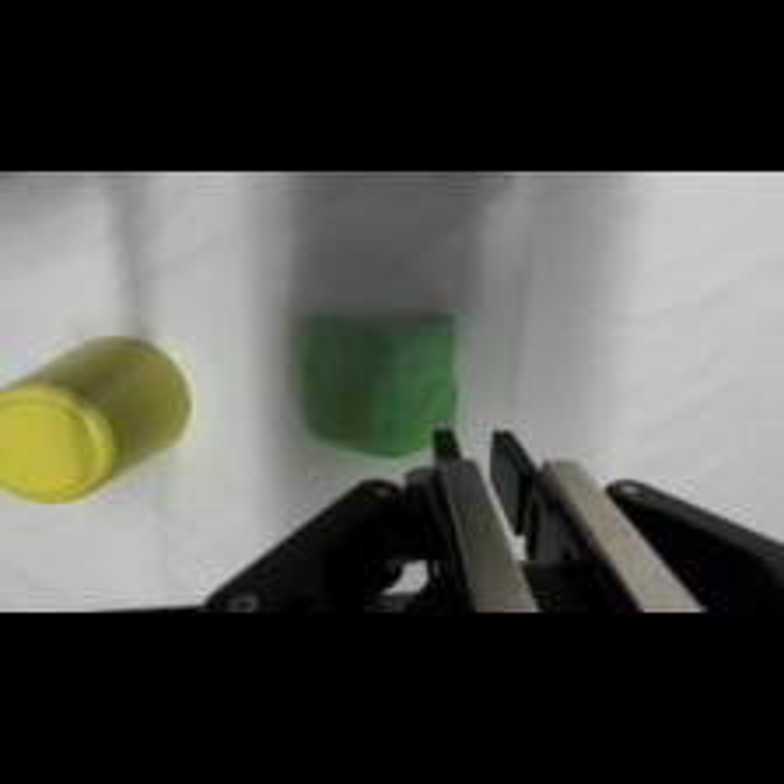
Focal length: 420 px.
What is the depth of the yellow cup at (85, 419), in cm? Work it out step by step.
Actual size ≈ 5.8 cm
Opposite edges: (56, 365), (115, 473)
Size in the image = √((115 − 56)² + (473 − 365)²) = 123 px
Depth = focal length × actual size / size in the image = 420 × 5.8 / 123 = 19.8 cm
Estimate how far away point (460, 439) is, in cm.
30.1
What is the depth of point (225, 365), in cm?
26.7
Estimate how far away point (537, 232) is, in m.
0.269
